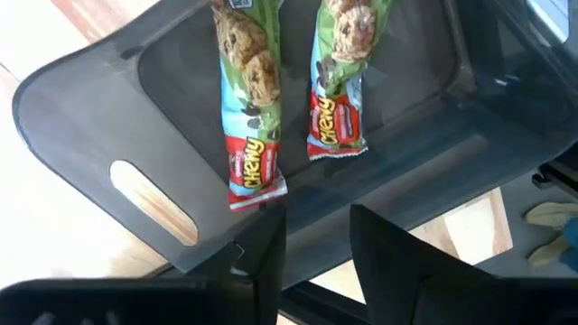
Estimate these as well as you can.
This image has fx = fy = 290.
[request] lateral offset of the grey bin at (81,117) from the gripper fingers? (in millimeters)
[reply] 137 millimeters to the left
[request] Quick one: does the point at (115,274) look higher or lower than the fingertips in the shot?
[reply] lower
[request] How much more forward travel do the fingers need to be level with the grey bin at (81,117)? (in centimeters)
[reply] 7.7 centimeters
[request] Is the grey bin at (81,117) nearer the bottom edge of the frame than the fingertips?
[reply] no
